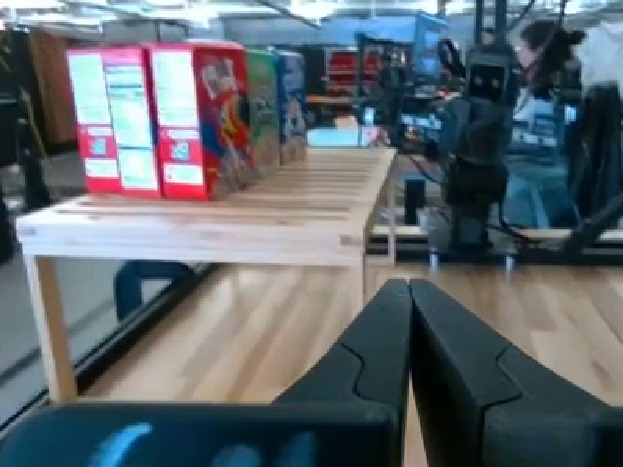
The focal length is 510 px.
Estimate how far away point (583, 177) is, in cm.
182.4
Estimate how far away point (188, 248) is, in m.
0.349
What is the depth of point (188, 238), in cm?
34.8
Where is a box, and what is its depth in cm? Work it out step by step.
Location: (198, 69)
Edge pixels: (196, 42), (209, 197)
Span in the image = √((209 - 196)² + (197 - 42)²) = 156 px
Actual span ≈ 11.8 cm
Distance from the camera = focal length · actual span / span in the image = 510 · 11.8 / 156 = 38.6 cm
